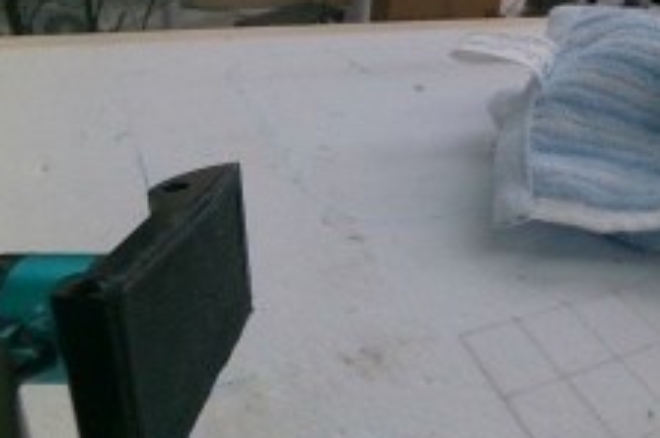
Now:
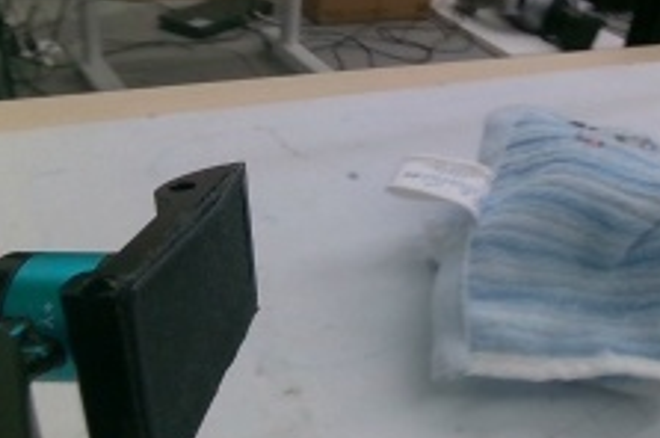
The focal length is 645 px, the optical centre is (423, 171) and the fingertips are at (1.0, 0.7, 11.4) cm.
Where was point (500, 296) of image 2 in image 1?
[564, 151]
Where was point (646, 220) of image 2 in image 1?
out of view
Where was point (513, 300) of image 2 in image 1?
[577, 156]
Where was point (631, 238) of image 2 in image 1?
out of view
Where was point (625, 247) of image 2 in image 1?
out of view
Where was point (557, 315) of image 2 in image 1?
[623, 173]
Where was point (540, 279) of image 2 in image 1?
[604, 139]
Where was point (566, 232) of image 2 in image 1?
[632, 92]
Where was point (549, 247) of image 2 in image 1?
[614, 106]
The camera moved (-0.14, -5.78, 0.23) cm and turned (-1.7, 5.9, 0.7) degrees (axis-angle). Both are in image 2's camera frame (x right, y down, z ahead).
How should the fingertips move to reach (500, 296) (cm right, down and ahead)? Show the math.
In image 1: (564, 151)
Lens distortion: small
With the camera's turn undone = (564, 151) rotated by (1.7, -5.9, -0.7) degrees = (495, 131)
Parallax in y = 131 − 296 = -165 px
Pixels from centre = 131 − 171 = -40 px
Depth = (focal length × move down − pixels from centre × move ahead) / parallax = (645 × (-5.78) − (-40) × 0.23) / (-165) = (-3728.1 − (-9.2)) / (-165) = -3718.9 / (-165) = 22.5 cm
Right of the camera = (x − centre x) × depth / focal length = (500 − 423) × 22.5 / 645 = 2.7 cm
Down from the camera = (y − centre y) × depth / focal length = (296 − 171) × 22.5 / 645 = 4.4 cm
Offset = (right, down, depth) − fingertips = (2.7, 4.4, 22.5) − (1.0, 0.7, 11.4) = (1.7, 3.7, 11.1) cm
Would the fingertips close on that exact spot? no
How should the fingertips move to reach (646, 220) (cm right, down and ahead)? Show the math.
In image 1: out of view, so can't triangulate
Depth ≈ 22.9 cm
Right of the camera = (x − centre x) × depth / focal length = (646 − 423) × 22.9 / 645 = 7.9 cm
Down from the camera = (y − centre y) × depth / focal length = (220 − 171) × 22.9 / 645 = 1.7 cm
Offset = (right, down, depth) − fingertips = (7.9, 1.7, 22.9) − (1.0, 0.7, 11.4) = (6.9, 1.0, 11.5) cm
Would the fingertips close on that exact spot? no
